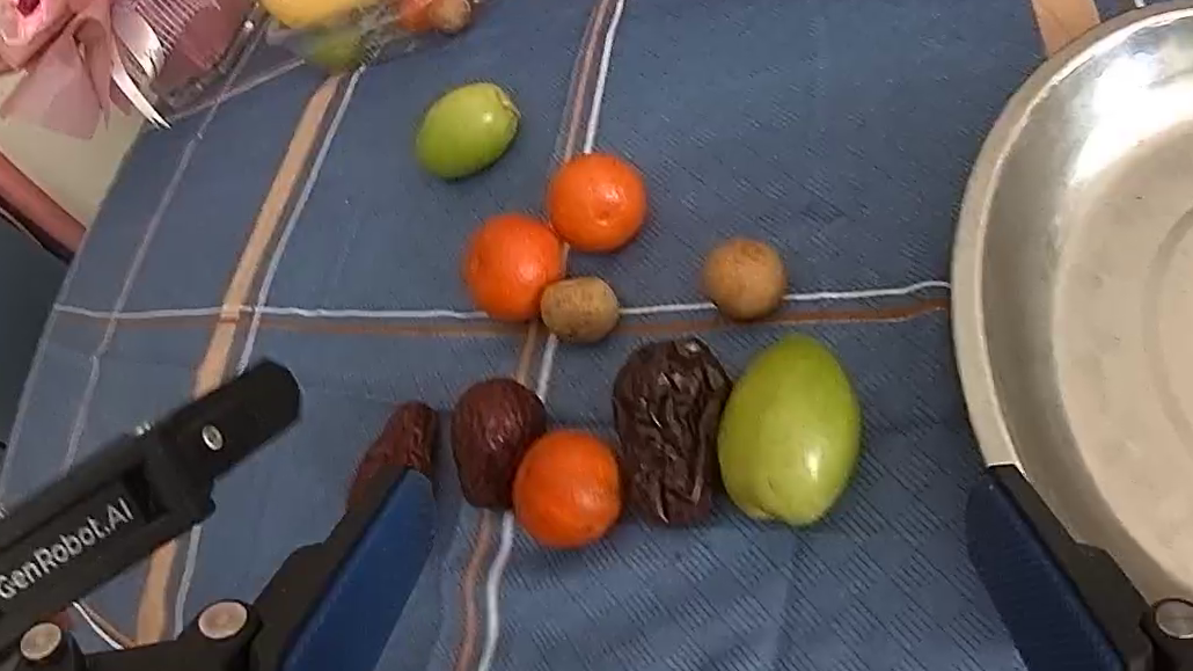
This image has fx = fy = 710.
Determine whether the green fruit located at (790, 414) is narrower than 0.052 m. (Y/N) -> Y
